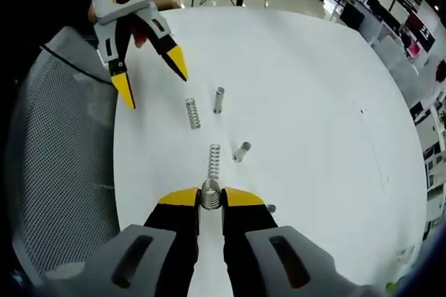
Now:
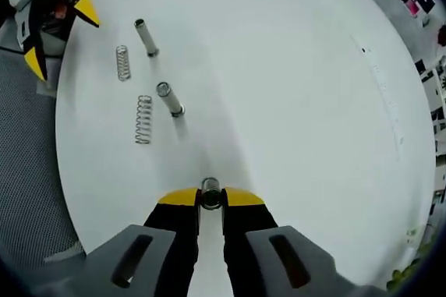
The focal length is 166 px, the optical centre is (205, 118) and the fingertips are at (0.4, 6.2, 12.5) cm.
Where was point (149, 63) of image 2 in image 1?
[214, 118]
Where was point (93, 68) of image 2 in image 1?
[162, 110]
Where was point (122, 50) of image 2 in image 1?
[189, 101]
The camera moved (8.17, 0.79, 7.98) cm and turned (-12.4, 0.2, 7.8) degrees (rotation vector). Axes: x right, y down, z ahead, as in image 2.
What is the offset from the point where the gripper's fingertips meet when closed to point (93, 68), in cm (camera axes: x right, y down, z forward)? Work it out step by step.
In image 1: (162, 110)
Lens distortion: too large to triangulate
Depth by eye ~ 19.6 cm
Right of the camera ~ -16.6 cm
Down from the camera ~ -7.3 cm
Offset = (right, down, depth) - fingertips = (-16.6, -7.3, 19.6) - (0.4, 6.2, 12.5) = (-17.0, -13.5, 7.1) cm
Would the fingertips close on that exact spot? no
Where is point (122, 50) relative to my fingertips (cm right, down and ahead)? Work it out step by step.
In image 1: (189, 101)
Lens distortion: too large to triangulate
Depth by eye ~ 20.1 cm
Right of the camera ~ -11.9 cm
Down from the camera ~ -9.7 cm
Offset = (right, down, depth) - fingertips = (-11.9, -9.7, 20.1) - (0.4, 6.2, 12.5) = (-12.3, -15.9, 7.6) cm
Would the fingertips close on that exact spot? no
